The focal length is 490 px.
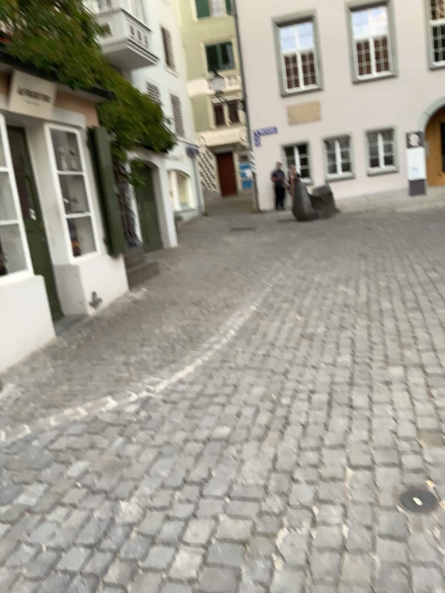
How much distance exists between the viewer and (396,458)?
245cm

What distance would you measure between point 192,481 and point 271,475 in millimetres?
396

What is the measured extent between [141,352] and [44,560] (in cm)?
259

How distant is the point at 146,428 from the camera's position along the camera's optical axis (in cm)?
310

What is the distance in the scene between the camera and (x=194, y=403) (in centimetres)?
338

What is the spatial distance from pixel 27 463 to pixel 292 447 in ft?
4.97

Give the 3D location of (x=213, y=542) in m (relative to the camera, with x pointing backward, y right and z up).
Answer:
(-2.06, -0.04, -1.03)

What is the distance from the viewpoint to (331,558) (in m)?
1.90

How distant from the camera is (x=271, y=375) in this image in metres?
3.69

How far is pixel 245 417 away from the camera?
3.09 metres

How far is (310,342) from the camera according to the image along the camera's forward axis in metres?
4.27

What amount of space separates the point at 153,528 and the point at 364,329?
286 cm

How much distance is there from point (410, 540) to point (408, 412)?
104 cm

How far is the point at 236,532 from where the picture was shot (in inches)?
82.4

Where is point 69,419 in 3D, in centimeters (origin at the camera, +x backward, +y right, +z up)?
(-334, -104, -84)

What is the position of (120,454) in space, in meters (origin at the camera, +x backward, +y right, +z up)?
(-2.82, -0.59, -0.91)

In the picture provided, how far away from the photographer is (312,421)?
9.55 ft
